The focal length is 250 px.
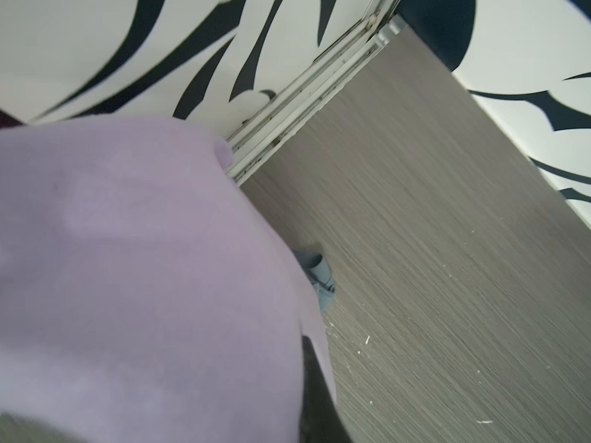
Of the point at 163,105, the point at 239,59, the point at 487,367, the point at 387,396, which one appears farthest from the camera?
the point at 487,367

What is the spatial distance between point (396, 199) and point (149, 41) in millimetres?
323

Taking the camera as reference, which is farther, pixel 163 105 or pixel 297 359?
pixel 163 105

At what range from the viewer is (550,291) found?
391mm

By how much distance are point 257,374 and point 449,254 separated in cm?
37.2

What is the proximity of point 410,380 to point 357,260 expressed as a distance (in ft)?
0.506

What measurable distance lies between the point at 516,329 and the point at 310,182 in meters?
0.349

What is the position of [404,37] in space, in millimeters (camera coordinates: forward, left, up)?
(396, -172, 275)

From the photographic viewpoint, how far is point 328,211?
33.5 centimetres

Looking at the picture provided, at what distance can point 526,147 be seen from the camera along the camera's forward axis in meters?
0.441

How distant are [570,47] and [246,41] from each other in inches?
16.18

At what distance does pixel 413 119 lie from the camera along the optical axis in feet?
1.250

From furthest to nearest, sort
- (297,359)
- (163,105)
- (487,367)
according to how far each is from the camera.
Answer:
1. (487,367)
2. (163,105)
3. (297,359)

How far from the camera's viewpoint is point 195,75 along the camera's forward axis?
0.211 meters

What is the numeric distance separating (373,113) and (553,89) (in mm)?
252

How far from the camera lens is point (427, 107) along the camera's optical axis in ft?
1.276

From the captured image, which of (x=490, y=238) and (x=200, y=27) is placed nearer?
(x=200, y=27)

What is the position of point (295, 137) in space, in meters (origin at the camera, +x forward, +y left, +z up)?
(0.338, 0.001, 0.108)

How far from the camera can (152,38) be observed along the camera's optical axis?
0.507 feet

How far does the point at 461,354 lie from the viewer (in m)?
0.349

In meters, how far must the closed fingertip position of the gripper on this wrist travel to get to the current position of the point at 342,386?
0.264

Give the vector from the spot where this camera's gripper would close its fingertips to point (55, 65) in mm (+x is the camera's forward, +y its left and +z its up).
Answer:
(27, 123, 126)

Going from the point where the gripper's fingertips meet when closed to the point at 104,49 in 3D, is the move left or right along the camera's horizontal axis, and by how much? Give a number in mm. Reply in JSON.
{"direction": "left", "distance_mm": 106}

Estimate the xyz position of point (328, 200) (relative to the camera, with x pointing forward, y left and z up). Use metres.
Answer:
(0.337, -0.044, 0.027)

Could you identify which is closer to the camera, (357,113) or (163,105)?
(163,105)

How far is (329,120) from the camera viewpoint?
35.2cm

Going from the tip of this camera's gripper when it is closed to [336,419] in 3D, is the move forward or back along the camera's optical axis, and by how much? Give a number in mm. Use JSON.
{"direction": "back", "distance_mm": 35}
